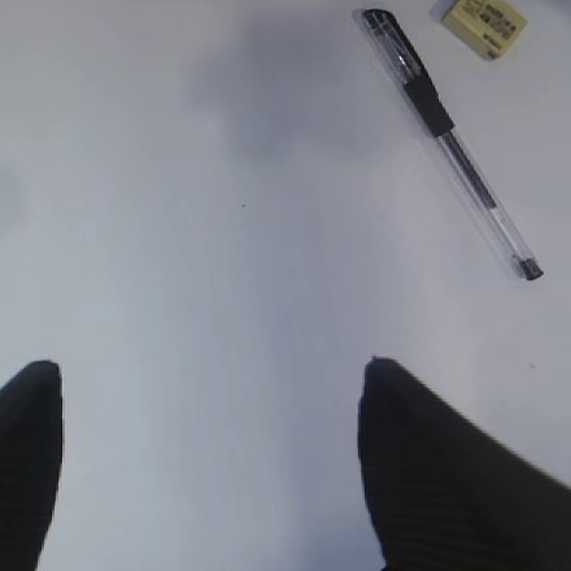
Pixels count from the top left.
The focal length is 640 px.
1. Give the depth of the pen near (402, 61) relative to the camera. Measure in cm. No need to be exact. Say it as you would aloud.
Thirty centimetres.
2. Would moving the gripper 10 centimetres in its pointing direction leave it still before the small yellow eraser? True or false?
True.
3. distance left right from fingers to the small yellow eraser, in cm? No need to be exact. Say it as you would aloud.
Right: thirteen centimetres.
